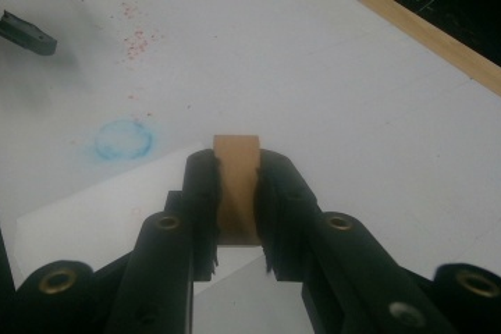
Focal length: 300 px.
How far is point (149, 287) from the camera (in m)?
0.054
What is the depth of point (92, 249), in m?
0.207
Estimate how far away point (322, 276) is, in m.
0.064
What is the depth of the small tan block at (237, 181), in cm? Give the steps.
Real span ≈ 4.0 cm
Opposite edges: (237, 135), (237, 245)
Span in the image = 245 - 135 = 110 px
Distance = focal length × real span / span in the image = 300 × 4.0 / 110 = 10.9 cm
